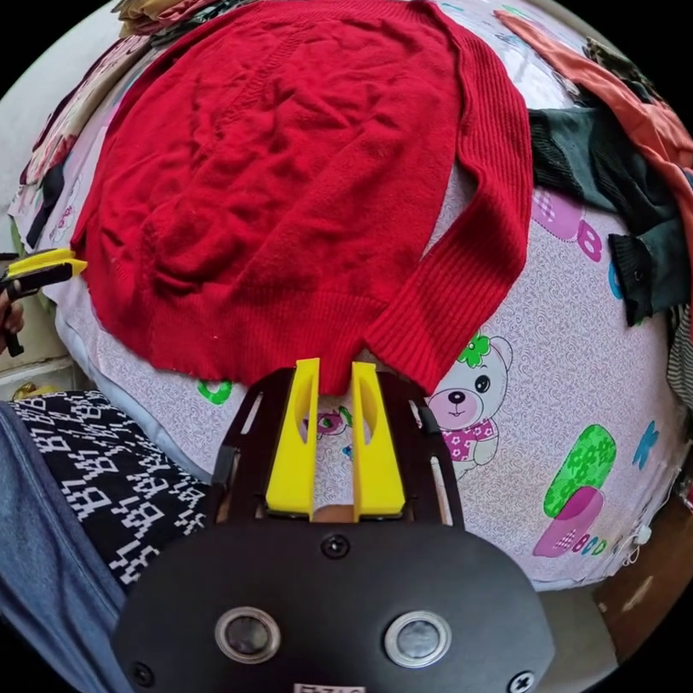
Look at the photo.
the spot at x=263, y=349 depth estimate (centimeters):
17.3
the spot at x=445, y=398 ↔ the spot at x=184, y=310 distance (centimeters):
23.4
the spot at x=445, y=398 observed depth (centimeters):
18.0
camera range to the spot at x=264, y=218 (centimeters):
17.1
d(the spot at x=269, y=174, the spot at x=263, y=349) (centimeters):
14.8
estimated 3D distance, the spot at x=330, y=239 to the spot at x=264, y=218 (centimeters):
6.1
